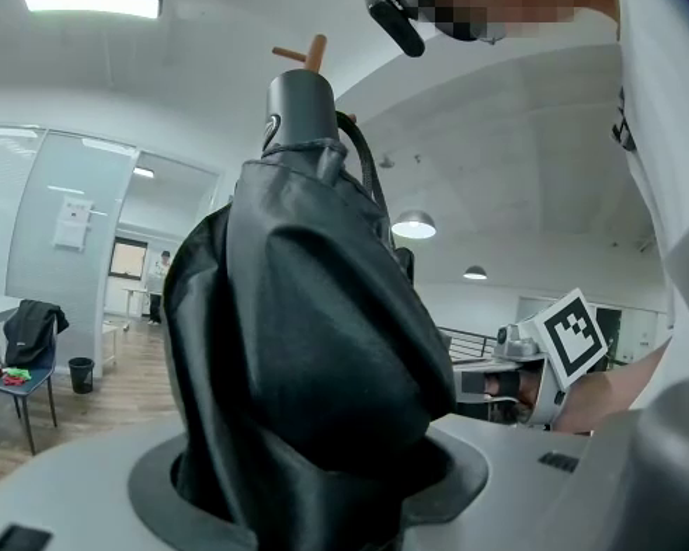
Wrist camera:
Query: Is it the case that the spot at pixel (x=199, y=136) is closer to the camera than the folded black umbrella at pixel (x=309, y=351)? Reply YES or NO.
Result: NO.
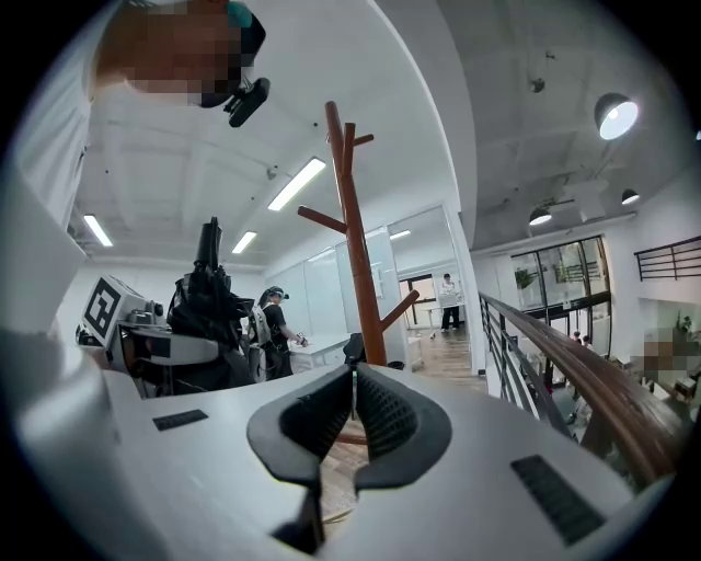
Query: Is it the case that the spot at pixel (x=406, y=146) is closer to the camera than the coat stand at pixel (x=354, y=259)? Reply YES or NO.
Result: NO.
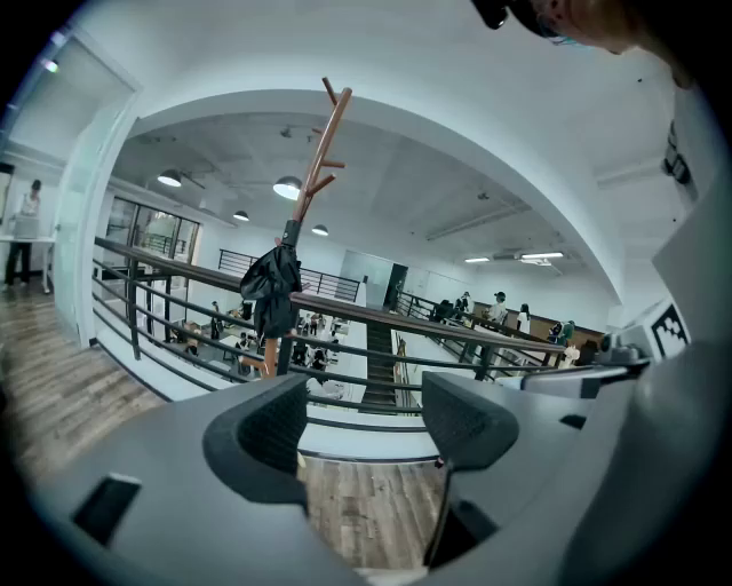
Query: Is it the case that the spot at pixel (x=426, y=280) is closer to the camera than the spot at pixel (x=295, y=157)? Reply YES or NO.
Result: NO.
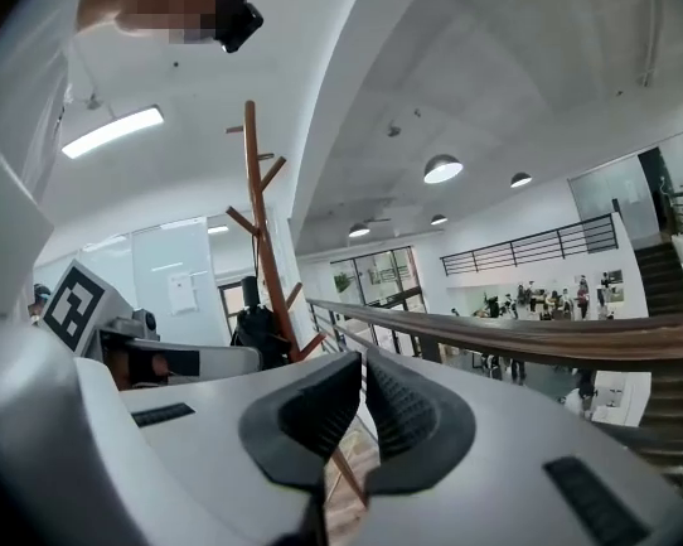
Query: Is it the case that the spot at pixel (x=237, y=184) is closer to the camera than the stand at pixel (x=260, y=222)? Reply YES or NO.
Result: NO.
